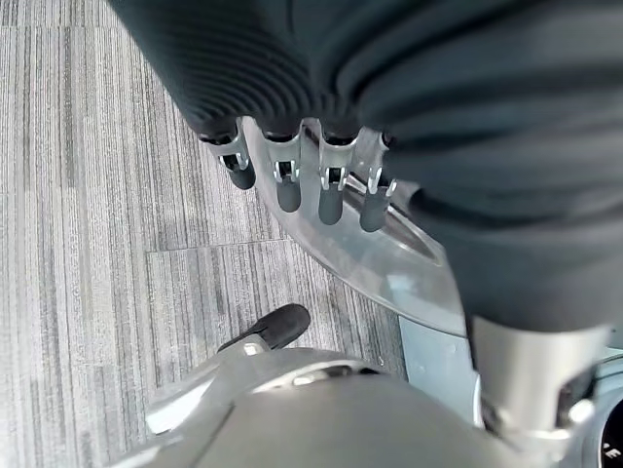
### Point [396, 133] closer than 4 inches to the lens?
Yes

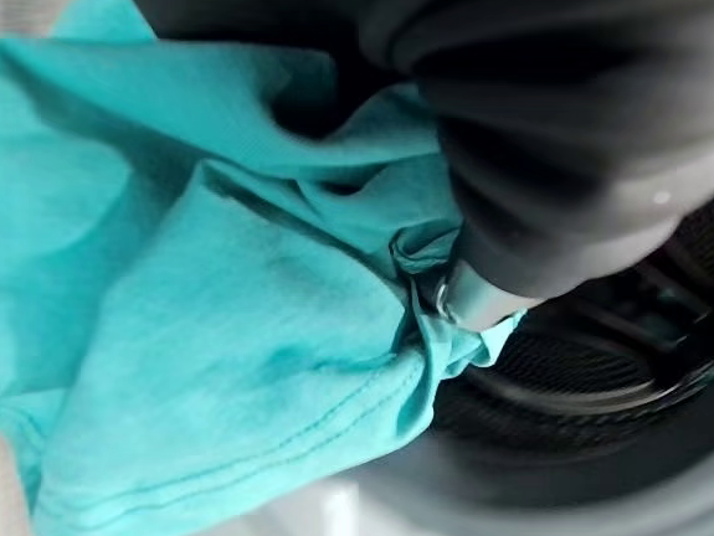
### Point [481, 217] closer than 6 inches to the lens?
Yes

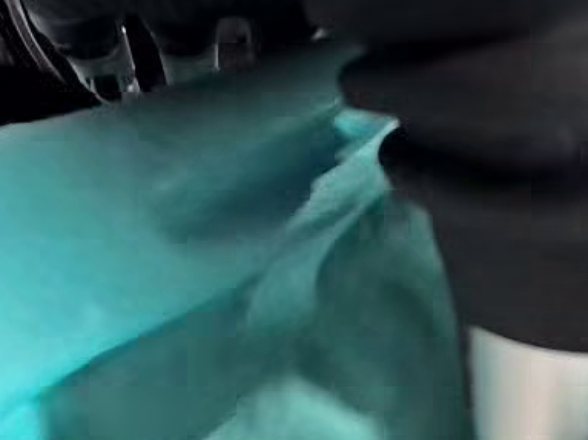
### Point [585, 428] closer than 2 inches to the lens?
No

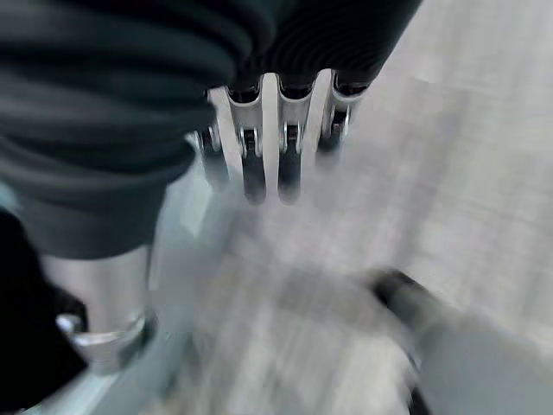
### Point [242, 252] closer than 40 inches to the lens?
Yes

